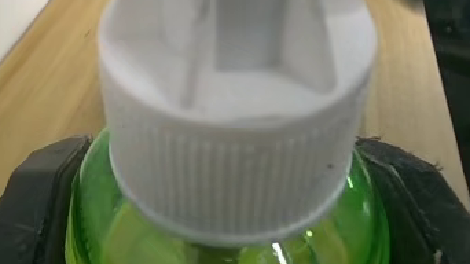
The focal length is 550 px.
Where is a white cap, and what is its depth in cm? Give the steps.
Location: (238, 40)
Opposite edges: (106, 11), (366, 11)
Apparent span = 366 - 106 = 260 px
True span ≈ 2.9 cm
Distance from the camera = focal length · true span / apparent span = 550 · 2.9 / 260 = 6.1 cm
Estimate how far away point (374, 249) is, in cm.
6.8
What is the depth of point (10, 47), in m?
0.383
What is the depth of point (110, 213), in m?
0.068
